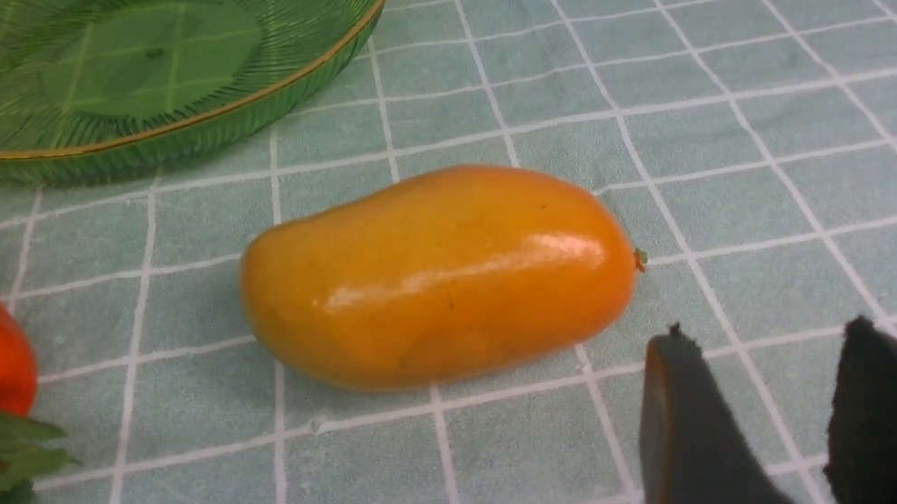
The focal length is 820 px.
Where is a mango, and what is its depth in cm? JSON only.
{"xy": [425, 285], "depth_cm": 22.7}
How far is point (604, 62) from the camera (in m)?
0.375
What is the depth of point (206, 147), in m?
0.331
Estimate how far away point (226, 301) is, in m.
0.289
